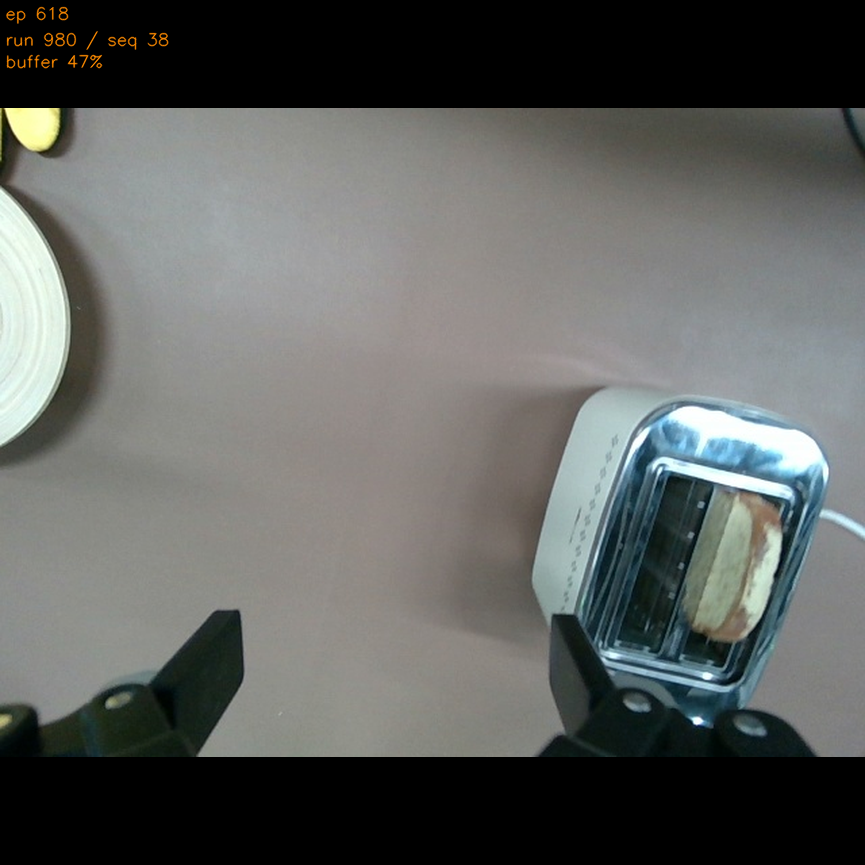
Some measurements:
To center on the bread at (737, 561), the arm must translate right.
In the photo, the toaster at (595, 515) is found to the right of the gripper.
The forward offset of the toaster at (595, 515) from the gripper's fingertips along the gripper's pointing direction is 234 millimetres.
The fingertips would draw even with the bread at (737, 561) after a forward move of 188 millimetres.
